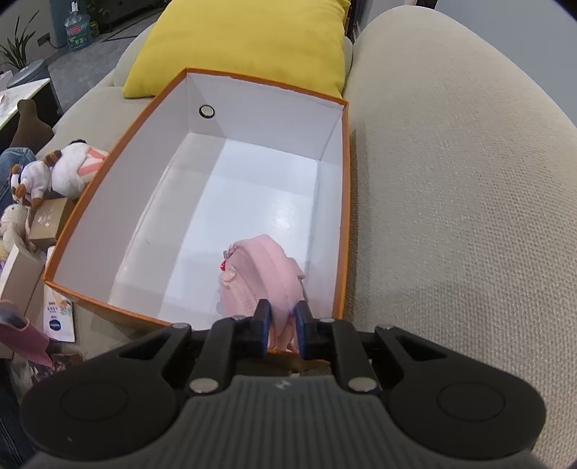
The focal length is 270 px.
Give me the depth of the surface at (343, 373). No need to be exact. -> Approximately 6 centimetres.
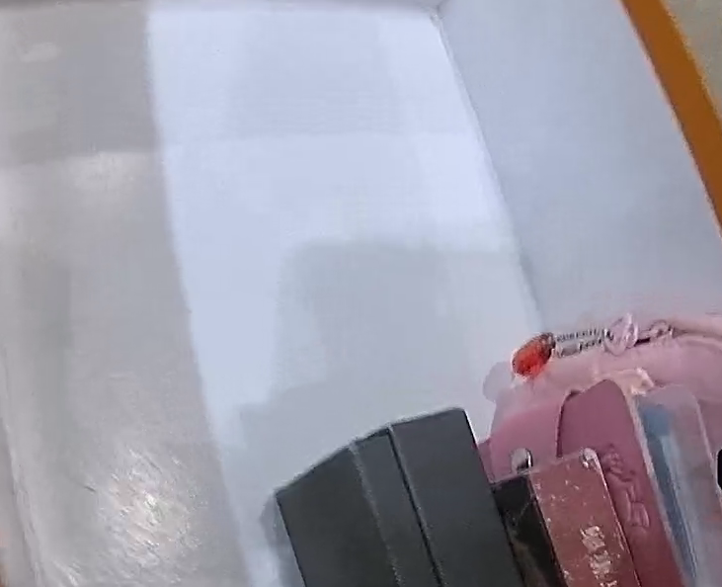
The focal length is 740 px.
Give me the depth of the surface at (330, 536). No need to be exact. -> Approximately 20 centimetres.
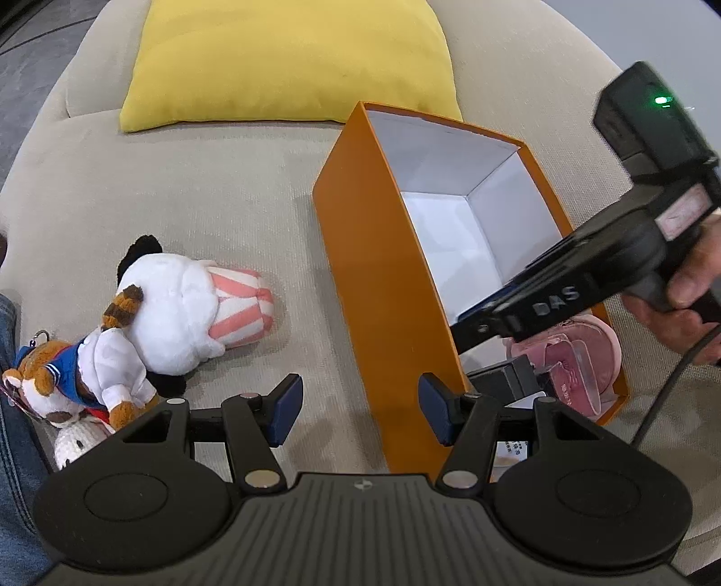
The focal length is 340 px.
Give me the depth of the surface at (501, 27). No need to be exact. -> Approximately 35 centimetres.
